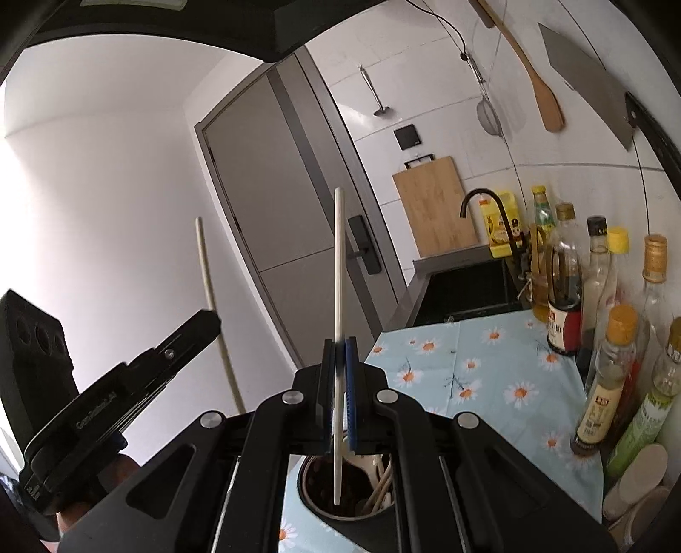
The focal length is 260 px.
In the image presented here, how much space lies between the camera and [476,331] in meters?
0.534

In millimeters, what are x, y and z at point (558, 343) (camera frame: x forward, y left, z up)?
(332, -394, -109)

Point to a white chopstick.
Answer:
(339, 263)

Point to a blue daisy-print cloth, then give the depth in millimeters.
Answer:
[489,374], 397 millimeters

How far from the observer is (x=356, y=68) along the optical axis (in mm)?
840

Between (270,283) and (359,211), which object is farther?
(270,283)

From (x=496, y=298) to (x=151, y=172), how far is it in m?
1.739

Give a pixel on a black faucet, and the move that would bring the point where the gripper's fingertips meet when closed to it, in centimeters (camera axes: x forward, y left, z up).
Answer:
[504, 214], offset (59.1, -55.3, 26.2)

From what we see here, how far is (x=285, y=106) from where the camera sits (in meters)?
1.068

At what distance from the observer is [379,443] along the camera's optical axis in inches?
2.59

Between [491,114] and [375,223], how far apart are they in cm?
68.3

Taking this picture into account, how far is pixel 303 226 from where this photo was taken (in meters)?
1.317

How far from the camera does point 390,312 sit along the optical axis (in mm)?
1285

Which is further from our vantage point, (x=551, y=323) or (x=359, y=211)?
(x=359, y=211)

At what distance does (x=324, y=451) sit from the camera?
0.213 feet

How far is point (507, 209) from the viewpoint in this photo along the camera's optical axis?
0.776m

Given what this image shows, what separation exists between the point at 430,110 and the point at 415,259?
63.6cm

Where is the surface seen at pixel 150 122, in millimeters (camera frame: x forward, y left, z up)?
(1088, 1177, 1007)

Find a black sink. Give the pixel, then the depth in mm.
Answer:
(463,289), 767 mm

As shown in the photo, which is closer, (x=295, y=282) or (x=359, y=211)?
(x=359, y=211)

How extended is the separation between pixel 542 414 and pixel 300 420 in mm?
392
